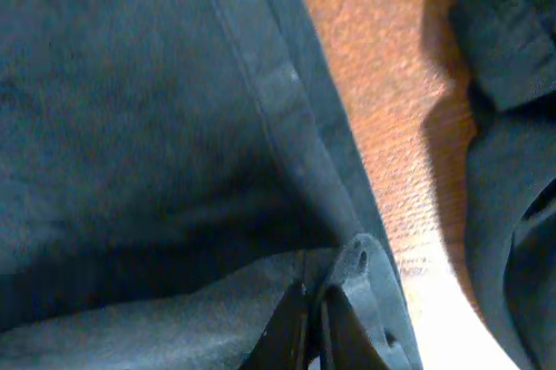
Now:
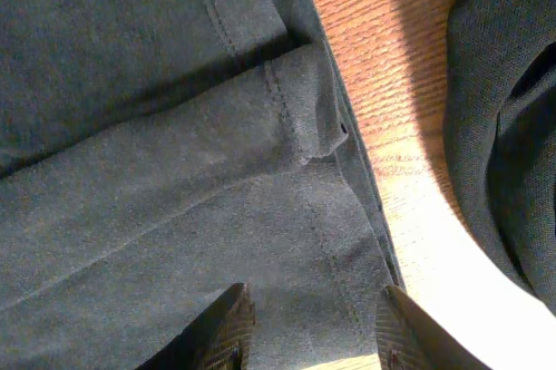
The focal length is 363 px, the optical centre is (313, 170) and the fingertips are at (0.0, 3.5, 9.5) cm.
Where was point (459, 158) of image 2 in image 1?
[479, 268]
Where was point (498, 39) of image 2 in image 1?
[510, 174]
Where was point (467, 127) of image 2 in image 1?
[486, 243]
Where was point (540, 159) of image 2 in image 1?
[552, 274]
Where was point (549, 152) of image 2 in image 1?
out of view
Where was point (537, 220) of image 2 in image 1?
[554, 327]
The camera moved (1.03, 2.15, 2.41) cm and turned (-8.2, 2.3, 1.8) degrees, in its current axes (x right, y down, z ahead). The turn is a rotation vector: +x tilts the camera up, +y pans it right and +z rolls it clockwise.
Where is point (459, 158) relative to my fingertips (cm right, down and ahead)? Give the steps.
Match in image 1: (479, 268)
Lens distortion: small
Without the rotation = (479, 268) rotated by (8.2, -2.3, -1.8) degrees = (460, 208)
Parallax in y = 208 − 158 = 50 px
Pixels from centre = 208 − 170 = 38 px
Depth = (focal length × move down − pixels from centre × move ahead) ÷ parallax = (363 × 2.15 − 38 × 2.41) ÷ 50 = (780.45 − 91.58) ÷ 50 = 688.87 ÷ 50 = 13.8 cm
Right of the camera = (x − centre x) × depth ÷ focal length = (459 − 313) × 13.8 ÷ 363 = 5.6 cm
Down from the camera = (y − centre y) × depth ÷ focal length = (158 − 170) × 13.8 ÷ 363 = -0.5 cm
From the fingertips = (right, down, depth) − fingertips = (5.6, -0.5, 13.8) − (0.0, 3.5, 9.5) = (5.6, -4.0, 4.3) cm
Between the fingers? no
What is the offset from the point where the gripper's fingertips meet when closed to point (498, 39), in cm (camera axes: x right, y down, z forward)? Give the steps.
Match in image 1: (510, 174)
Lens distortion: small
Without the rotation = (510, 174) rotated by (8.2, -2.3, -1.8) degrees = (493, 116)
Parallax in y = 116 − 39 = 77 px
Pixels from centre = 116 − 170 = -54 px
Depth = (focal length × move down − pixels from centre × move ahead) ÷ parallax = (363 × 2.15 − (-54) × 2.41) ÷ 77 = (780.45 − (-130.14)) ÷ 77 = 910.59 ÷ 77 = 11.8 cm
Right of the camera = (x − centre x) × depth ÷ focal length = (498 − 313) × 11.8 ÷ 363 = 6.0 cm
Down from the camera = (y − centre y) × depth ÷ focal length = (39 − 170) × 11.8 ÷ 363 = -4.3 cm
From the fingertips = (right, down, depth) − fingertips = (6.0, -4.3, 11.8) − (0.0, 3.5, 9.5) = (6.0, -7.8, 2.3) cm
Between the fingers? no
